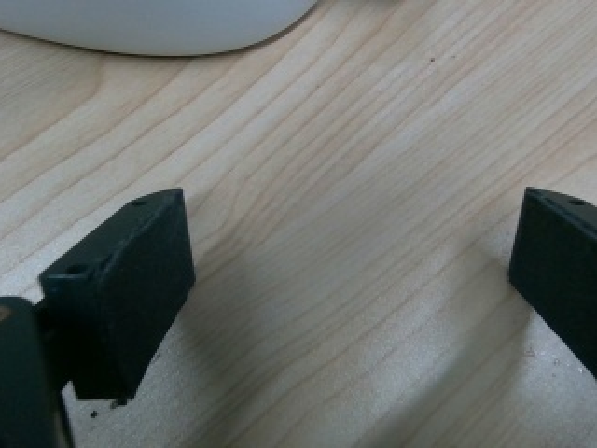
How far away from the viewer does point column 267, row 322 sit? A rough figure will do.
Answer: 4 inches.
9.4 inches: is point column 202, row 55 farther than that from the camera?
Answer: Nope.
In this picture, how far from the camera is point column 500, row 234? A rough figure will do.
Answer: 4 inches.
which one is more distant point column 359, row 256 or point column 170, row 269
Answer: Point column 359, row 256.
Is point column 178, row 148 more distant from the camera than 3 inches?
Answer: Yep.
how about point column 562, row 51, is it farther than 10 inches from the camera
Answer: Nope.
